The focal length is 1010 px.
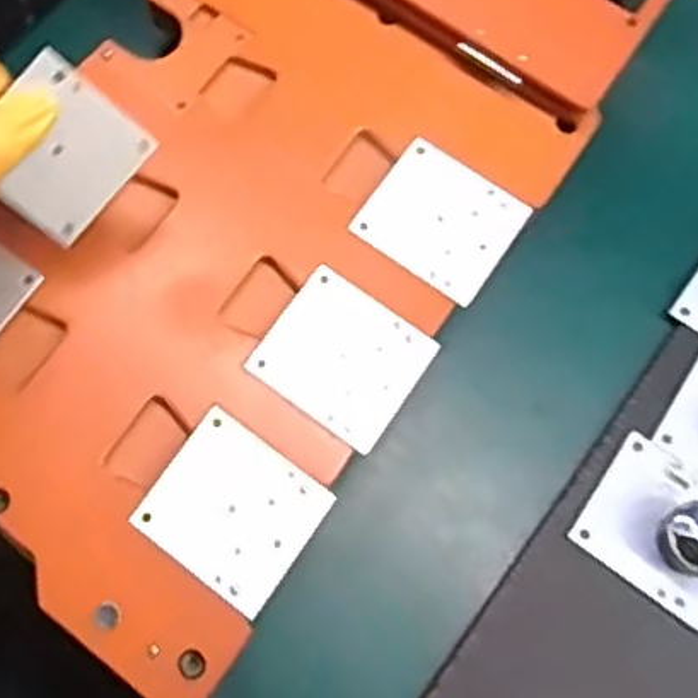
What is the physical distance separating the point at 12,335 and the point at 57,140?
7.0 cm

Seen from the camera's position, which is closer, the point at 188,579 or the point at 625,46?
the point at 188,579

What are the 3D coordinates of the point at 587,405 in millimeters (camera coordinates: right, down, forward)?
(82, 18, 377)

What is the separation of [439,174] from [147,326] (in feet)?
0.38

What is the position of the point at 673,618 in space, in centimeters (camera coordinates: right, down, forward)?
(10.2, 8.4, 36.1)

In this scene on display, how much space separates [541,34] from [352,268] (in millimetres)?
108

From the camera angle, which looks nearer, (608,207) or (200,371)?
(200,371)

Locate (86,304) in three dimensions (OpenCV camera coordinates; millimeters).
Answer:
(-88, -14, 336)

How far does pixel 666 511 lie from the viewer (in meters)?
0.36

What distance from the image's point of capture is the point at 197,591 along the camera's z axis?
0.32m

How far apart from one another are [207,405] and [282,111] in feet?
0.36

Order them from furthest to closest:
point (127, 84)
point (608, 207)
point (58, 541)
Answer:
point (608, 207) > point (127, 84) > point (58, 541)

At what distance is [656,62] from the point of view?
410 millimetres

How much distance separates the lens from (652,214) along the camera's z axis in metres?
0.40

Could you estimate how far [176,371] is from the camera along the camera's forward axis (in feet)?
1.09

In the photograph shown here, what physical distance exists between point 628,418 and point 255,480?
0.14 metres

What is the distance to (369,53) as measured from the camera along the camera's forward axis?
0.37 meters

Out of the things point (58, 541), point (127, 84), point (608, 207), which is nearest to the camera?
point (58, 541)

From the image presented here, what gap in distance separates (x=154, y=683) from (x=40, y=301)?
4.85 inches

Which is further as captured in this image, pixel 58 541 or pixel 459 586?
pixel 459 586

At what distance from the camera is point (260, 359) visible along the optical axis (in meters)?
0.34

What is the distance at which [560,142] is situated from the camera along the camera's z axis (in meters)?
0.37

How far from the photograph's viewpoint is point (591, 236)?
0.40 meters
